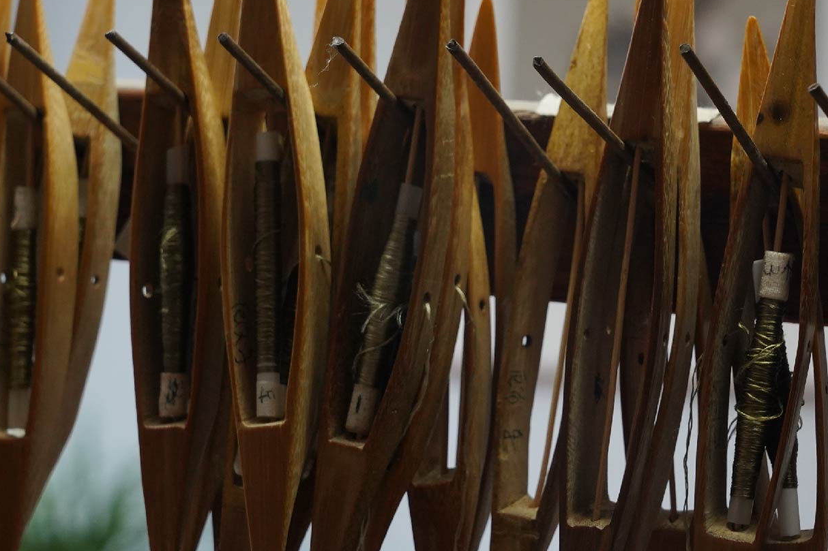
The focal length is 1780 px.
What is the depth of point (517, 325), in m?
0.586
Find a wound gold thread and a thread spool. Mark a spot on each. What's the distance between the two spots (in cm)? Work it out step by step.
Wound gold thread: pixel (386, 299), depth ≈ 57.1 cm
Thread spool: pixel (268, 274), depth ≈ 58.6 cm
Offset in the image plane ≈ 4.1 cm
Depth offset = 58.6 − 57.1 = 1.5 cm
Total distance = √(offset in the image plane² + depth offset²) = √(4.1² + 1.5²) = 4.4 cm
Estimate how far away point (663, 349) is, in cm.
54.9
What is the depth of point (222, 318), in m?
0.593
